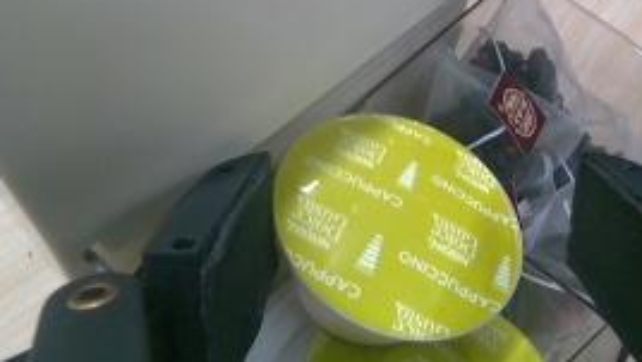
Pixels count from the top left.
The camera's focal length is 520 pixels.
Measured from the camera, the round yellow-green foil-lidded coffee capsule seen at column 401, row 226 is 8.7 cm away.
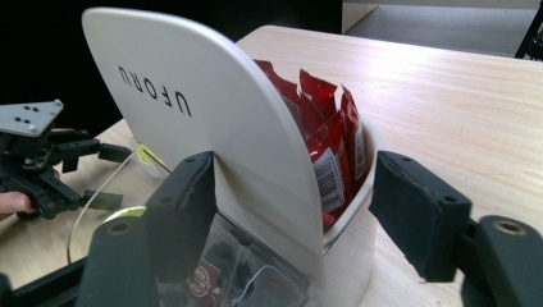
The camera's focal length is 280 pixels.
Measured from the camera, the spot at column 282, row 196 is 8.9 cm away.
